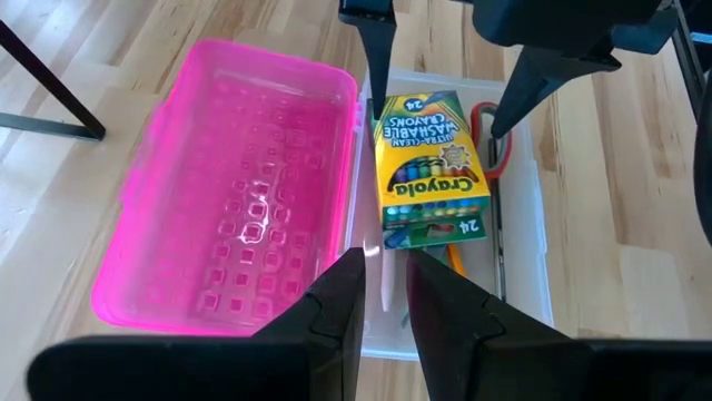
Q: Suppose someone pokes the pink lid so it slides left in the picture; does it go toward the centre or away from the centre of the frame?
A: away from the centre
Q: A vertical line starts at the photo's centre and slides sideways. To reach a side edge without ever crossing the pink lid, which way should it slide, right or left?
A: right
